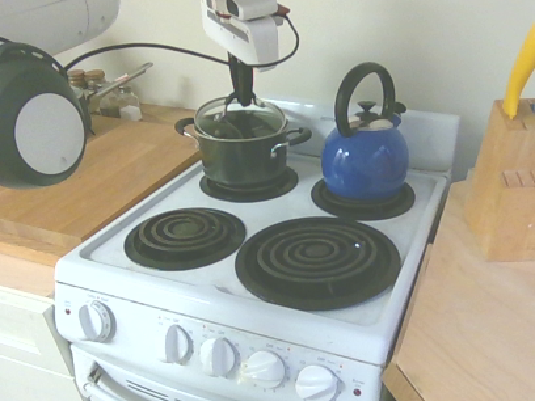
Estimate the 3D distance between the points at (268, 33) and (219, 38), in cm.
13.9
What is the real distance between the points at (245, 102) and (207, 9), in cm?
16.2
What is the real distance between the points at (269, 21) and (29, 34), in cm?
39.9
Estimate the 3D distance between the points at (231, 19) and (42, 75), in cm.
42.6
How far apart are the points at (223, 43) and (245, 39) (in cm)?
8.7
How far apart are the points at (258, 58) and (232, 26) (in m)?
0.086
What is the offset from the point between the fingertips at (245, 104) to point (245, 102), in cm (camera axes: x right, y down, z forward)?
0.2, 0.1, -1.2
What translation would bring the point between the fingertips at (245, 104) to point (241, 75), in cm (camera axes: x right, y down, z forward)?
0.1, -3.2, -6.0
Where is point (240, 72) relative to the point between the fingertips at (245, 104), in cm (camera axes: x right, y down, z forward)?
-0.1, -3.6, -6.0
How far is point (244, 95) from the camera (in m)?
0.896
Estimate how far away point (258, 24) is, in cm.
75.3
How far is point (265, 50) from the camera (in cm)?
77.1
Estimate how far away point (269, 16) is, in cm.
76.4
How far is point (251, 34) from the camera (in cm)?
75.0
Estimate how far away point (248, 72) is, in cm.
86.7
